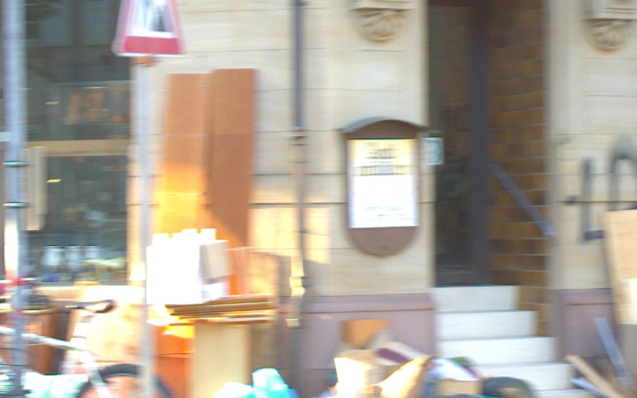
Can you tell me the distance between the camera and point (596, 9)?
14.8 m

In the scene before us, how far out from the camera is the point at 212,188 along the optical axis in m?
14.0

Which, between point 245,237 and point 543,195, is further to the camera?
point 543,195

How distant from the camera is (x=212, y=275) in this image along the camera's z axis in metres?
13.2

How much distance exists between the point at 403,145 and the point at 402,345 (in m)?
1.42

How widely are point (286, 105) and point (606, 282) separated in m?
2.80

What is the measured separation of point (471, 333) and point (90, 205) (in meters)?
3.67

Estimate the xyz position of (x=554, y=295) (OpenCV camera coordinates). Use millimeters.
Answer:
(1777, 721, 15045)

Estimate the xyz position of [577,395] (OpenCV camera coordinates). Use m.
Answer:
(1.90, 1.43, 14.60)

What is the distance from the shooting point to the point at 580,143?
14.8m

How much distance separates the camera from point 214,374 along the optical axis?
13.4 metres

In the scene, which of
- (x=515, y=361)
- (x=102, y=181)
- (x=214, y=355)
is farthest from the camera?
(x=102, y=181)

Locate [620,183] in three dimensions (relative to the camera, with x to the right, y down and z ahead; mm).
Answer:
(2250, -115, 14881)

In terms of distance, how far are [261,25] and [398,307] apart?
2.21 m

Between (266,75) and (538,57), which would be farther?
(538,57)

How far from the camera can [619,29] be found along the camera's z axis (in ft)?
48.6

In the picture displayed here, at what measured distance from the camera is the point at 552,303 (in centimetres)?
1512

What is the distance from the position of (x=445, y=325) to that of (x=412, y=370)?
112cm

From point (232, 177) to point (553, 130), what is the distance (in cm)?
263

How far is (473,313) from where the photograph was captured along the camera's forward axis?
596 inches

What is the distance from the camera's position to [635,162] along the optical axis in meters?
15.1

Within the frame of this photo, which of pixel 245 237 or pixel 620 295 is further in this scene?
pixel 620 295

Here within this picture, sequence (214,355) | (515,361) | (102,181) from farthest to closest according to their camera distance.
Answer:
(102,181), (515,361), (214,355)
